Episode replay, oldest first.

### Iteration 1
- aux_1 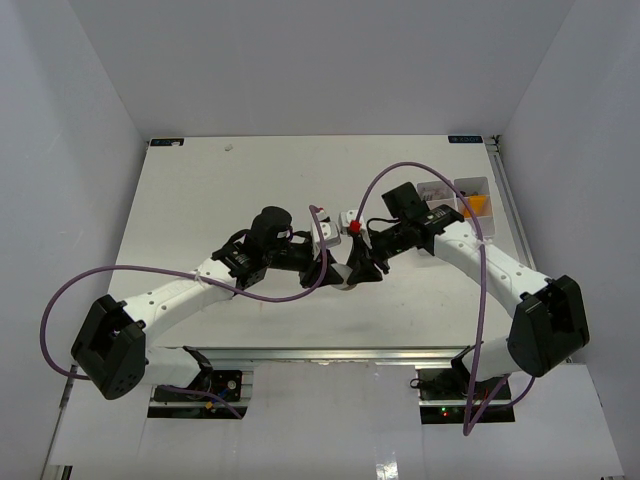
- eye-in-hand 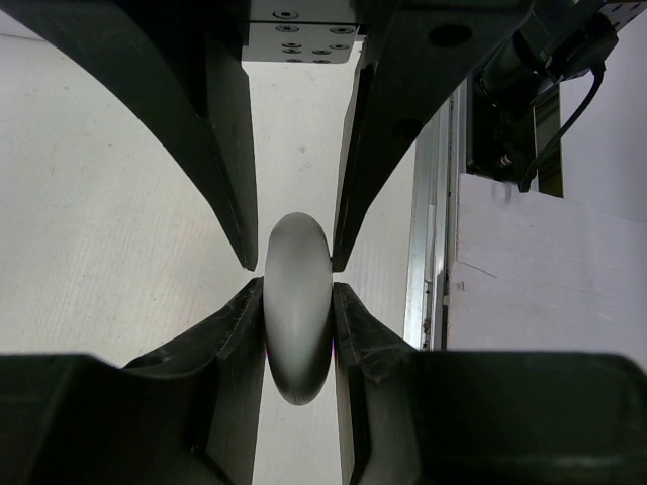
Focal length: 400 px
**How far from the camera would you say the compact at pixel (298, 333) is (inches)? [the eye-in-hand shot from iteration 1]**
around 4.3 in


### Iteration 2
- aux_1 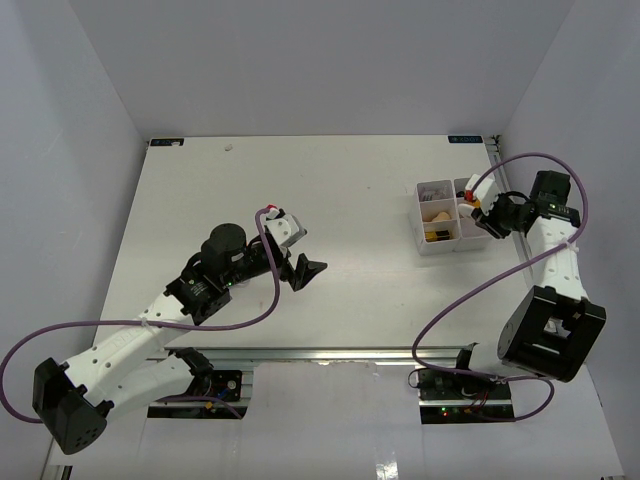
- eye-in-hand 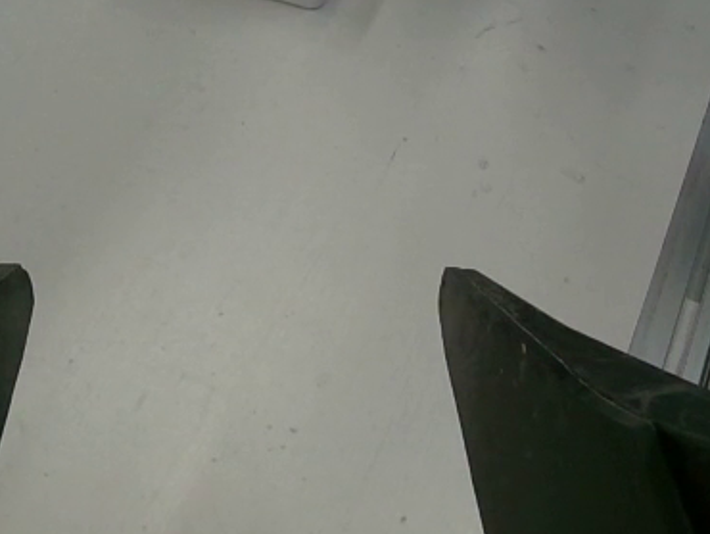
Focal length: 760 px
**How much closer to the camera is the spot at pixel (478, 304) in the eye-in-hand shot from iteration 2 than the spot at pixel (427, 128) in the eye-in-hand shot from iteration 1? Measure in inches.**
10.3 in

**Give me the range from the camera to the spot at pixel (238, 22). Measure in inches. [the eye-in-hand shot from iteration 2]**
around 19.2 in

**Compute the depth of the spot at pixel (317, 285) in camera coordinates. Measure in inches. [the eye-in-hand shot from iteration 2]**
around 16.3 in

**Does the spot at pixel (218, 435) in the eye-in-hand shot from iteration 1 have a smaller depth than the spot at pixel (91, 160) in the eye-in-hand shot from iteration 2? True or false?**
true

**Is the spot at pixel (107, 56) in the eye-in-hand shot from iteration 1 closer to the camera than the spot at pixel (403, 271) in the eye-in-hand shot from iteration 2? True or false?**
true

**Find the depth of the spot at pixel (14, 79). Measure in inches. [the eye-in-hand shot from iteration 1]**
around 12.9 in

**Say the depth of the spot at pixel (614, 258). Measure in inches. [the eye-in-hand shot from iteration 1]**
around 15.2 in

